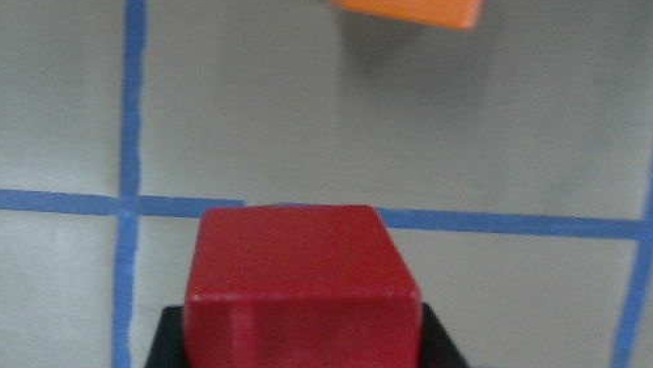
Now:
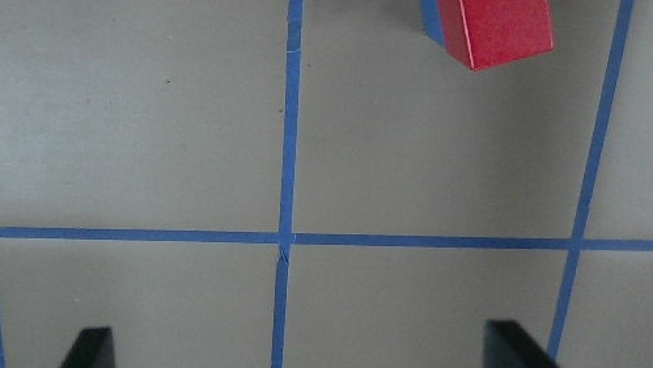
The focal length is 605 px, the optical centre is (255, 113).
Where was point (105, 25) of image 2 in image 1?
hidden
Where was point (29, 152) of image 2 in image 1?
out of view
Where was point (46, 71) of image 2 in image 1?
out of view
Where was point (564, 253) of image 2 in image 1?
out of view
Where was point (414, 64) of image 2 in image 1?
out of view
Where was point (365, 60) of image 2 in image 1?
out of view
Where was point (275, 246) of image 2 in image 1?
out of view
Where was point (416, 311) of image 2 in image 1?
out of view
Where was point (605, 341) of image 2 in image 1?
out of view
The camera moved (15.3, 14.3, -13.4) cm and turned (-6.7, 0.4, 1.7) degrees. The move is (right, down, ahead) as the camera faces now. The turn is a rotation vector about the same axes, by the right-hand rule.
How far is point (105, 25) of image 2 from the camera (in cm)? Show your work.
In image 1: hidden, so can't triangulate
Depth ≈ 44.3 cm
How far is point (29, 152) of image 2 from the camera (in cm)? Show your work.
In image 1: out of view, so can't triangulate
Depth ≈ 47.3 cm
